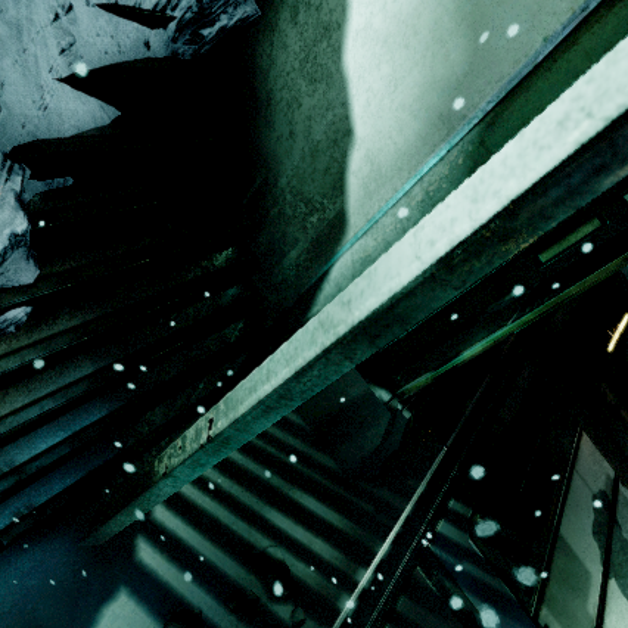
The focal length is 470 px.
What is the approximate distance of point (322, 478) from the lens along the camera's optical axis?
2.72 metres

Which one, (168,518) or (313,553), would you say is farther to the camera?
(313,553)

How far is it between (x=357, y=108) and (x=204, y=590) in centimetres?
220

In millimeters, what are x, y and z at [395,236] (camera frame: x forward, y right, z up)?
(2160, 374, 337)

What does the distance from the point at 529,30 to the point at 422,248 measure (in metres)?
1.43

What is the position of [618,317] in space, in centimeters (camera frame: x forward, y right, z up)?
(684, 455, -7)

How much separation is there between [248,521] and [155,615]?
23.3 inches

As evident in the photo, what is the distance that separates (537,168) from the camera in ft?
1.72

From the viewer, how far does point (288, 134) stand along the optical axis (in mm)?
2298

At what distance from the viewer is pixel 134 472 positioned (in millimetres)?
2150

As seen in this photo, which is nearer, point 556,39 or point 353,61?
point 556,39

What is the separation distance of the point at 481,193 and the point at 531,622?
12.1ft

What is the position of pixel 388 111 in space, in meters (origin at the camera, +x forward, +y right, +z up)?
(2.00, 0.31, 0.81)

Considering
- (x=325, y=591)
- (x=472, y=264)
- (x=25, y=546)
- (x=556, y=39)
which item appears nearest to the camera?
(x=472, y=264)

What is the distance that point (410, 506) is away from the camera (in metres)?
3.01

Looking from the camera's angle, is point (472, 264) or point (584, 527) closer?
point (472, 264)

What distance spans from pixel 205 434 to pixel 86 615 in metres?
1.28

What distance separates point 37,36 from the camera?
153 cm

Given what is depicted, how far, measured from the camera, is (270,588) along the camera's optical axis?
2.16 metres

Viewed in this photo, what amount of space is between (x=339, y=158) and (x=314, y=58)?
397mm

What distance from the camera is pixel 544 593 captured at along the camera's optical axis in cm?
330

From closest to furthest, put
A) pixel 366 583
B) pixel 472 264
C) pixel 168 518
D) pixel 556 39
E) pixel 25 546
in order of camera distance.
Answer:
pixel 472 264 < pixel 556 39 < pixel 25 546 < pixel 168 518 < pixel 366 583

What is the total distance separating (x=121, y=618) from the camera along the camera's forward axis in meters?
1.81
